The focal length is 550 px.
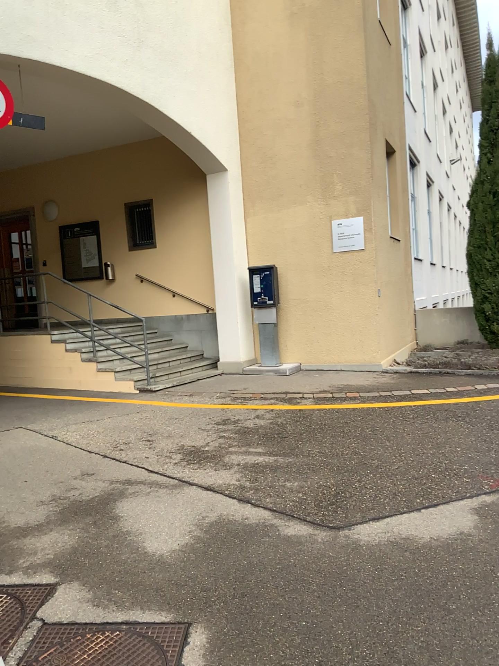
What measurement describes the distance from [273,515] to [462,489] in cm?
135

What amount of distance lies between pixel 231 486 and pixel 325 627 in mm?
1740

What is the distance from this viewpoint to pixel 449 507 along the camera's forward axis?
3.60m

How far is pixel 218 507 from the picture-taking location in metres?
3.75

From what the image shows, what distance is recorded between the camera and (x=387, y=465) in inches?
170

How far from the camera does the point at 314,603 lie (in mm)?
2598

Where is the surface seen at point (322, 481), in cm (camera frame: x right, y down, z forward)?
(55, 116, 412)

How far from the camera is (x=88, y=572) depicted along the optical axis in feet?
9.79

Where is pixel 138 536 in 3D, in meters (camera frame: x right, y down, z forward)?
(-0.68, 1.28, 3.38)

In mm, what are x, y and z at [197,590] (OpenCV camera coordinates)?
(-253, 1317, 2750)

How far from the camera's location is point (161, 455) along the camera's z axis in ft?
15.9

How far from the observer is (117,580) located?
2.89 meters

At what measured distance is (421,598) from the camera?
8.54 feet

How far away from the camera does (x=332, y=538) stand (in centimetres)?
325
